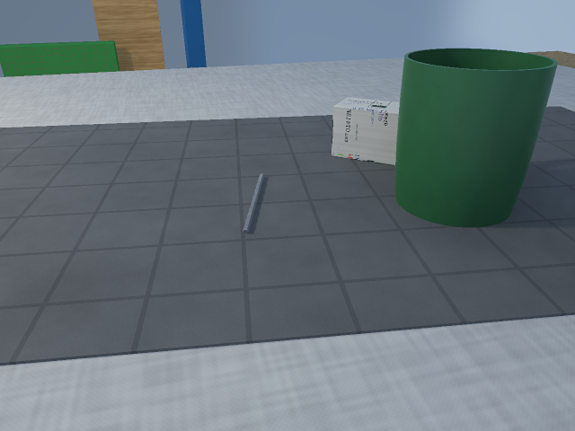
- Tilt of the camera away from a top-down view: 62 deg
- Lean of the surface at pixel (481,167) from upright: 2 deg
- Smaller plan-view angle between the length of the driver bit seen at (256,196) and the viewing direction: 4 deg
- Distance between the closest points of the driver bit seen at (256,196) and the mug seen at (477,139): 8.8 cm
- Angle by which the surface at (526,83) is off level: 90 deg
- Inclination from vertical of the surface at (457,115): 0 deg
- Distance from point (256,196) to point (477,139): 13.4 cm
